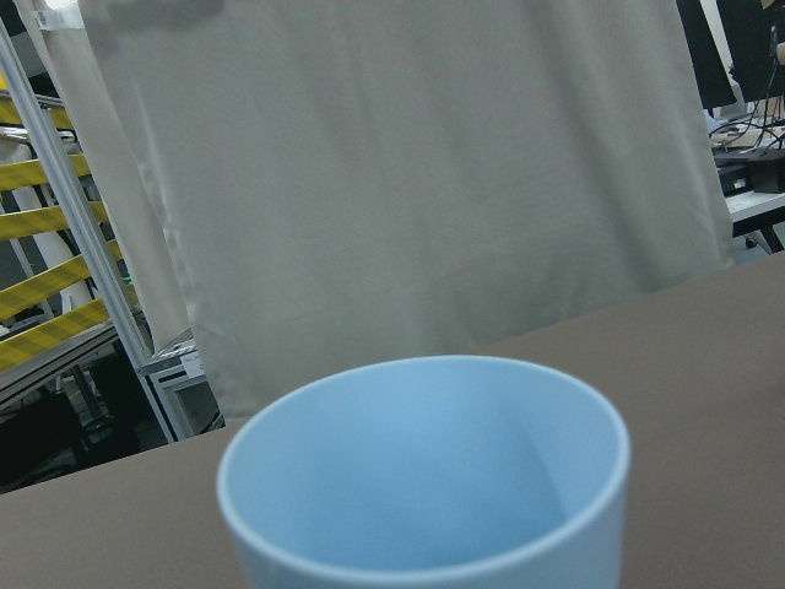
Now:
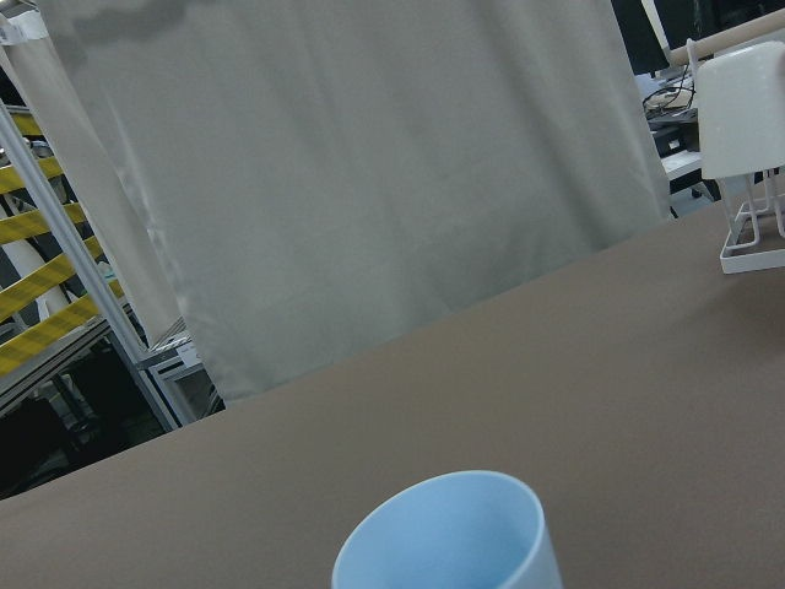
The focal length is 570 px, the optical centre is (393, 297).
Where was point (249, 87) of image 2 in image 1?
[282, 88]
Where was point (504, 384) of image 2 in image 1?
hidden
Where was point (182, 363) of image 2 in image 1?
[184, 373]
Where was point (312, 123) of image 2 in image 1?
[345, 130]
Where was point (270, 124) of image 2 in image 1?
[301, 128]
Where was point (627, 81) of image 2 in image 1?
[693, 108]
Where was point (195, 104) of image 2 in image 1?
[224, 101]
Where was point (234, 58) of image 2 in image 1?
[270, 56]
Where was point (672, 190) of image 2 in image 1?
[735, 233]
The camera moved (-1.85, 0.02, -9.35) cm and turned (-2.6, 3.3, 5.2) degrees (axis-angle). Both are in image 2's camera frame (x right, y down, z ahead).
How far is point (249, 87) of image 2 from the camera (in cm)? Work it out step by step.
Same point in image 1: (282, 88)
Lens distortion: small
Corrected for the turn = (282, 88) rotated by (2.6, -3.3, -5.2) degrees = (225, 68)
Parallax in x = 225 - 249 = -24 px
Pixels from centre = 225 - 393 = -168 px
Depth = (focal length · move right - pixels from centre · move ahead) / parallax = (570 · (-1.85) - (-168) · (-9.35)) / (-24) = (-1054.5 - 1570.8) / (-24) = -2625.3 / (-24) = 109.4 cm
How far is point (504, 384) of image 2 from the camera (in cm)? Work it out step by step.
Same point in image 1: hidden, so can't triangulate
Estimated depth ≈ 44.2 cm
